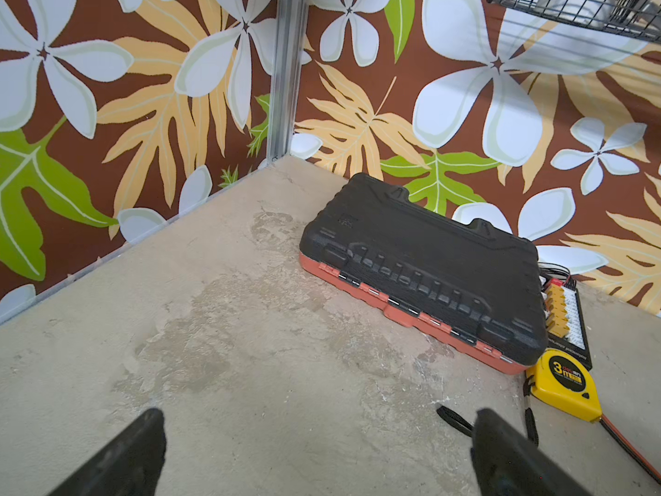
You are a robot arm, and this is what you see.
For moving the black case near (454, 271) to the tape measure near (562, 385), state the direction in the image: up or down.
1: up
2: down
2
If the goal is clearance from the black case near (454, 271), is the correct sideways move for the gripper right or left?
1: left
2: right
1
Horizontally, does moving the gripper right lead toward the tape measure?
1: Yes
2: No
1
